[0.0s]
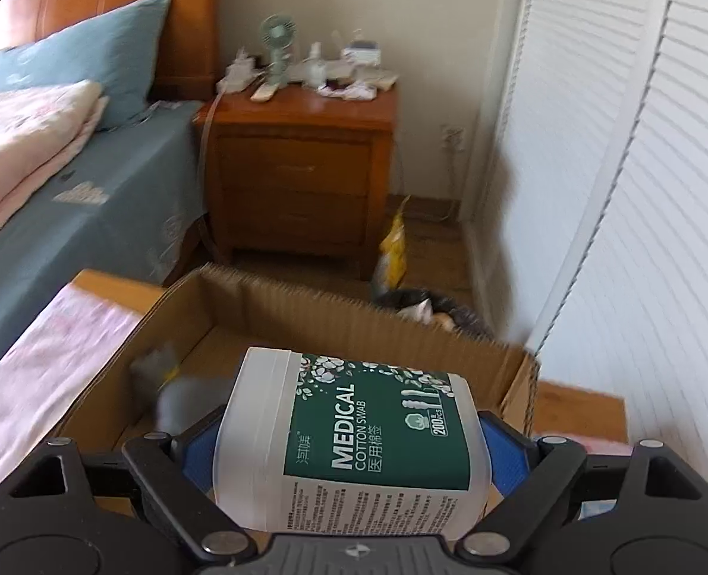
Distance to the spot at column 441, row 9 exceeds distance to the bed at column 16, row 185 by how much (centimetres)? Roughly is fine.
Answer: 40
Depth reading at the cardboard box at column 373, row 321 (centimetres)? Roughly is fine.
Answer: 30
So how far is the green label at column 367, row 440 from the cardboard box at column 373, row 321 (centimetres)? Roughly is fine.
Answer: 19
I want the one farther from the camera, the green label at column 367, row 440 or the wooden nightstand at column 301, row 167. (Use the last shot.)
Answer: wooden nightstand
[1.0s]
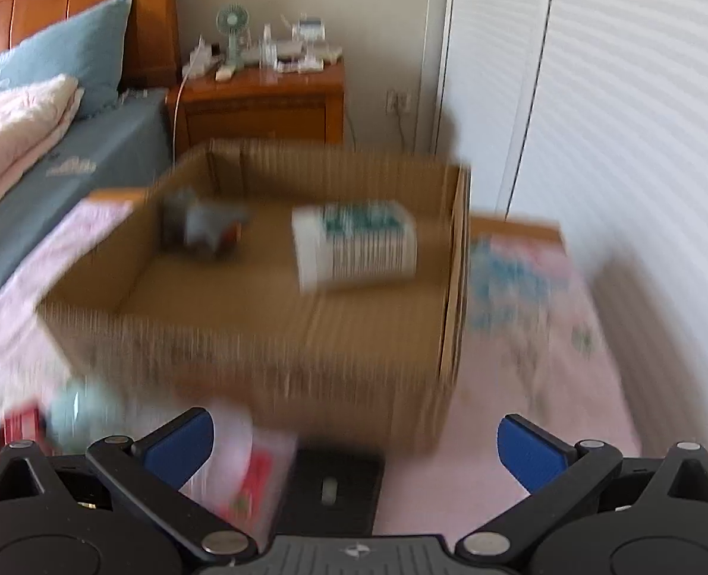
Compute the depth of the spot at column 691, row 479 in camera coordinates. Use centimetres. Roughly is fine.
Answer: 7
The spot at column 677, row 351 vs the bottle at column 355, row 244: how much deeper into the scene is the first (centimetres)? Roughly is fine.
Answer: 5
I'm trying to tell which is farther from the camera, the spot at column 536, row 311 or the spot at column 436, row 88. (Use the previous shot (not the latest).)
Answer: spot at column 436, row 88
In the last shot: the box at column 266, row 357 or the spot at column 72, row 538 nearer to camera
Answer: spot at column 72, row 538
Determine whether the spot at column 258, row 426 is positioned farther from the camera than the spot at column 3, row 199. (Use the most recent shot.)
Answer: no
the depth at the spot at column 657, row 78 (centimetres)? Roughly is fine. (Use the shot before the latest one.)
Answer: 41
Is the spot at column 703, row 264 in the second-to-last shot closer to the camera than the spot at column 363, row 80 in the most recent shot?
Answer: yes
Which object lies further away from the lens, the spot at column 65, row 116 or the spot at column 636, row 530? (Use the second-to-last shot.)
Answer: spot at column 65, row 116
